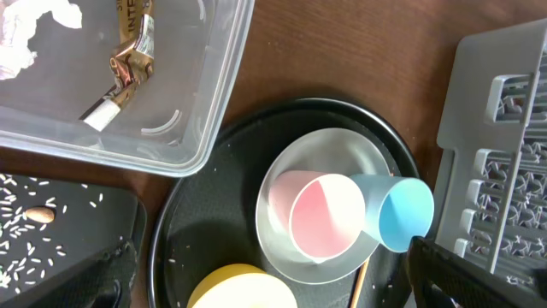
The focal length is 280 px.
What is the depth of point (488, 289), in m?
0.06
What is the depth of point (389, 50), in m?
0.37
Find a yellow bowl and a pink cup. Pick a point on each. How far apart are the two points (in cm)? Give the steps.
Yellow bowl: pixel (238, 286), depth ≈ 26.4 cm
Pink cup: pixel (327, 210), depth ≈ 25.6 cm
Offset across the image ≈ 11.2 cm
Depth offset = 26.4 - 25.6 = 0.8 cm
Straight-line distance = sqrt(offset across the image^2 + depth offset^2) = sqrt(11.2^2 + 0.8^2) = 11.2 cm
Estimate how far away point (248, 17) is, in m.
0.19
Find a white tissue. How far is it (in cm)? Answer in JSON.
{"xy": [23, 20], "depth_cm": 19.0}
